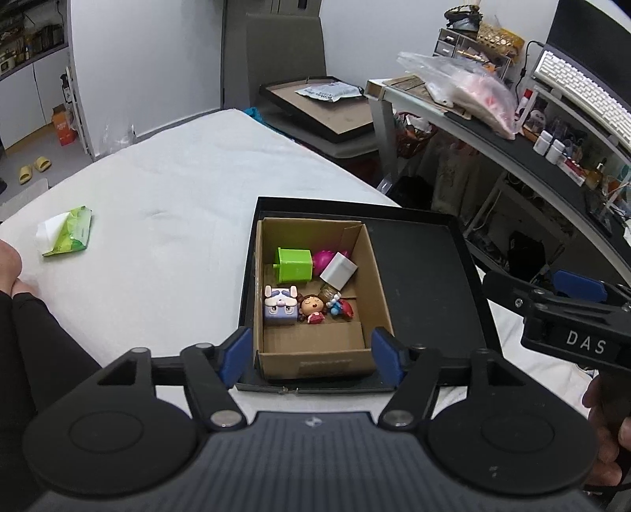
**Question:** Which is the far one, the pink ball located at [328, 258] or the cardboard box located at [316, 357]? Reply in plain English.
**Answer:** Between the pink ball located at [328, 258] and the cardboard box located at [316, 357], the one lying at greater depth is the pink ball.

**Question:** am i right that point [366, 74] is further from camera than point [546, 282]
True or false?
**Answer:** true

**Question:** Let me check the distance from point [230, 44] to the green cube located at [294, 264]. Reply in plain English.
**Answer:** The Euclidean distance from point [230, 44] to the green cube located at [294, 264] measures 64.4 inches.

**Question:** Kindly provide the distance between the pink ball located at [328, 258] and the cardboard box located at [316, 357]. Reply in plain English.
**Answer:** The segment joining the pink ball located at [328, 258] and the cardboard box located at [316, 357] has a length of 6.9 inches.

